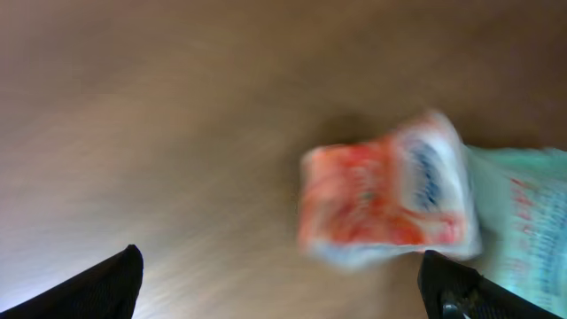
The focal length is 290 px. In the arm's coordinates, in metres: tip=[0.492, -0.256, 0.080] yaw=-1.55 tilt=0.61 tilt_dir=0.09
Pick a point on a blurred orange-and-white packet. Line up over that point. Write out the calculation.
Blurred orange-and-white packet: at (385, 204)
Spot straight below the gripper: (287, 239)
Gap right in the picture: about 0.052 m
Gap up in the picture: about 0.021 m
Picture right, in the arm's axes = (cos(yaw), sin(yaw)) = (cos(-1.55), sin(-1.55)) = (0.021, -1.000)
Picture up, in the arm's axes = (-sin(yaw), cos(yaw)) = (1.000, 0.021)
Move = gap right * picture right + gap up * picture up = 0.052 * (0.021, -1.000) + 0.021 * (1.000, 0.021) = (0.022, -0.052) m
Target = tip + move = (0.492, -0.256) + (0.022, -0.052) = (0.514, -0.308) m
Distance to move = sqrt(0.022^2 + (-0.052)^2) = 0.056 m
Lined up before the move (within 0.02 m)? 0.056 >= 0.02, so no
